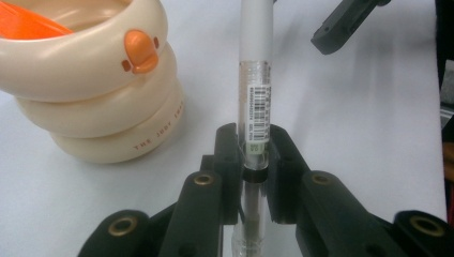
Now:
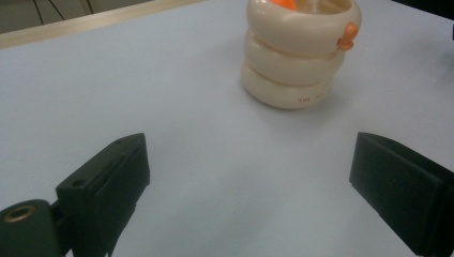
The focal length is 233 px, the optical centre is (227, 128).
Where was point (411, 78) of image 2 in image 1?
[282, 51]
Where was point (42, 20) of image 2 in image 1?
out of view
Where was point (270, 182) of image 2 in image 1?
out of view
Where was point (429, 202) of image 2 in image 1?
on the gripper
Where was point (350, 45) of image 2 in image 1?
[154, 60]
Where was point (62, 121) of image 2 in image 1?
out of view
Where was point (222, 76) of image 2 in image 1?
[37, 136]
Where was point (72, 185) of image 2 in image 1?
on the gripper
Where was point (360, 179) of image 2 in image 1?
on the gripper
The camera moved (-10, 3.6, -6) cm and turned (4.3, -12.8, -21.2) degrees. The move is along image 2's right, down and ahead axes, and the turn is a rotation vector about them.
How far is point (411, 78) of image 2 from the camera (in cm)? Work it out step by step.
In image 1: (282, 51)
Lens distortion: small
With the camera's turn undone = (282, 51) rotated by (-4.3, 12.8, 21.2) degrees = (362, 100)
Shift in x = 362 - 411 = -49 px
Pixels from centre = 362 - 227 = 135 px
Depth = (focal length * move right - pixels from centre * move ahead) / shift = (233 * (-10) - 135 * (-6)) / (-49) = (-2330 - (-810)) / (-49) = -1520 / (-49) = 31.0 cm
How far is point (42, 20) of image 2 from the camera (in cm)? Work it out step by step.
In image 1: out of view, so can't triangulate
Depth by eye ≈ 117.5 cm
